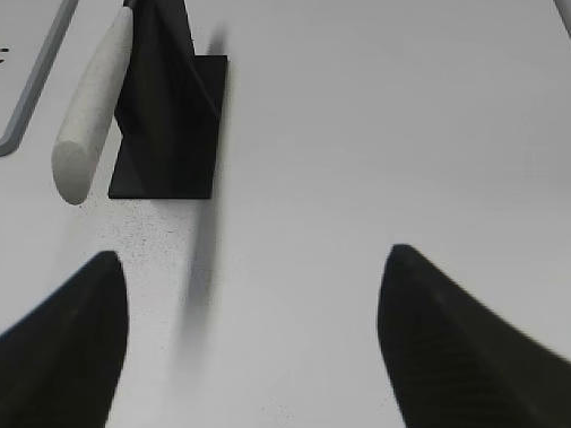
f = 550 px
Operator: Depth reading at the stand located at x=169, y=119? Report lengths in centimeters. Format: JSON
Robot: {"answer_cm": 40.1}
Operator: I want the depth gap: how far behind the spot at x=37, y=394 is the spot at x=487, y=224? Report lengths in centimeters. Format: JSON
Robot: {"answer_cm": 32.2}
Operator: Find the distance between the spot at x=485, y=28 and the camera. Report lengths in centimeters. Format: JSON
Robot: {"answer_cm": 50.5}
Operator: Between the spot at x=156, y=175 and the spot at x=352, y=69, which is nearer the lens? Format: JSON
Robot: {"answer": "spot at x=156, y=175"}
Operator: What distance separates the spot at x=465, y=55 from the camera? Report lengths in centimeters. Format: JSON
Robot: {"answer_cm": 48.7}
